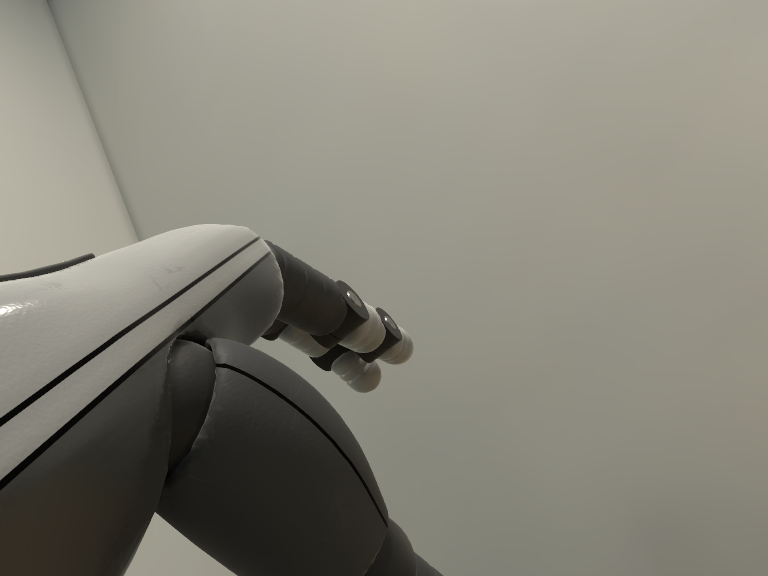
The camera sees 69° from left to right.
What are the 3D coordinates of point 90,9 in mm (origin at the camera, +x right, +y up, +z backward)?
(-652, 619, -1242)

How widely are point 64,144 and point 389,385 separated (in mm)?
845

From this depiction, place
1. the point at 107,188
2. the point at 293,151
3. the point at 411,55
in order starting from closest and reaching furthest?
1. the point at 411,55
2. the point at 293,151
3. the point at 107,188

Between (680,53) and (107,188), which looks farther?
(107,188)

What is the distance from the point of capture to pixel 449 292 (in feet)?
2.118

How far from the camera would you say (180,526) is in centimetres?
8.3

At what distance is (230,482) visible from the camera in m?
0.080

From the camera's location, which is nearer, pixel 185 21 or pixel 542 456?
pixel 542 456

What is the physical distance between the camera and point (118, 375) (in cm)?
6.8

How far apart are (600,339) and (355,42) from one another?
50.8 centimetres

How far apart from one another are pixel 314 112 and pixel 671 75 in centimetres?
46.3

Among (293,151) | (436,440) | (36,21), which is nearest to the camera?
(436,440)

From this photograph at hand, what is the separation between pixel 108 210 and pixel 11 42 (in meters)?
0.480

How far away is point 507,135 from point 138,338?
59.4 cm

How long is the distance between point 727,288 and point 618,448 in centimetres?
17.4

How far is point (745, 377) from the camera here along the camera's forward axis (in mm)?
470

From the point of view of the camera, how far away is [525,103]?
607 mm

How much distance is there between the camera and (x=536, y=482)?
22.40 inches

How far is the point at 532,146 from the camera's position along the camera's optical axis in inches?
23.55

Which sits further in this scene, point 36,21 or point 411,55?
point 36,21

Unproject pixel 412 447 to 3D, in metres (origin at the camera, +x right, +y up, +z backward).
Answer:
(0.034, -0.188, -0.660)

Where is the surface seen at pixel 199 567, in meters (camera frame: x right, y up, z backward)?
(-0.241, -0.365, -0.729)

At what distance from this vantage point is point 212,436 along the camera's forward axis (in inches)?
3.11
